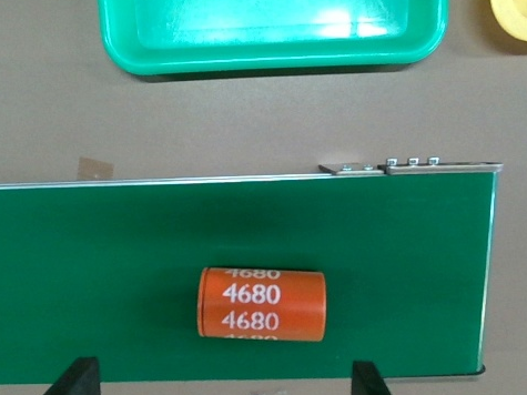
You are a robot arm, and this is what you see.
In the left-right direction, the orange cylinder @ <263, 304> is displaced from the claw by 0.015 m to the right.
